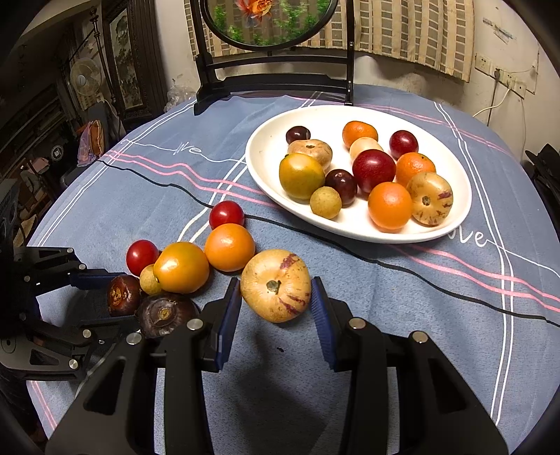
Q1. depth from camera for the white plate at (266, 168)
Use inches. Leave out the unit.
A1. 8.6

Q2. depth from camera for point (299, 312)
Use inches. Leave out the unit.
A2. 4.3

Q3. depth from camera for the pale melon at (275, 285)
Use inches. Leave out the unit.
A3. 4.3

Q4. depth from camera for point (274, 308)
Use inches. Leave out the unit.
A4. 4.2

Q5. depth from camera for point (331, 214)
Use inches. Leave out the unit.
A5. 6.3

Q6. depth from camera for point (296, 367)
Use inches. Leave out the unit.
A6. 4.4

